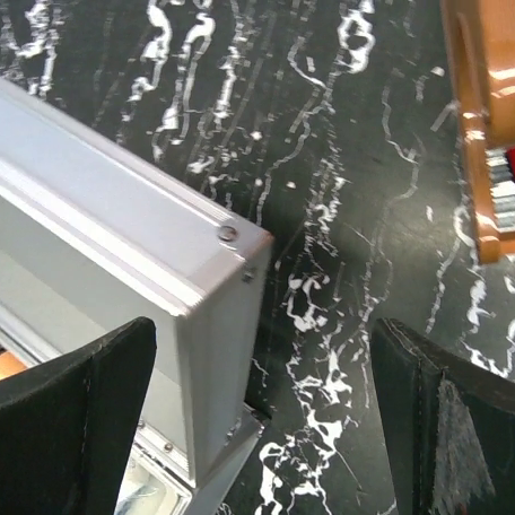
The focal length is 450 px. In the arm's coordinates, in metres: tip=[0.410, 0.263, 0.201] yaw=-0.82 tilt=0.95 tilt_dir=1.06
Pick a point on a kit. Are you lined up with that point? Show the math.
Kit: at (143, 242)
Going straight down, the gripper lands at: (366, 299)
Offset right in the image ≈ -0.029 m
Offset up in the image ≈ 0.026 m
Image right, in the arm's axes = (cos(yaw), sin(yaw)) = (cos(-0.82), sin(-0.82)) = (0.682, -0.731)
Image up, in the arm's axes = (-sin(yaw), cos(yaw)) = (0.731, 0.682)
Move = offset right × image right + offset up × image up = -0.029 × (0.682, -0.731) + 0.026 × (0.731, 0.682) = (-0.001, 0.039) m
New position = tip + move = (0.410, 0.263) + (-0.001, 0.039) = (0.409, 0.302) m
Length of the move = √((-0.001)² + 0.039²) = 0.039 m
Lined up (within 0.02 m)? 0.039 ≥ 0.02, so no
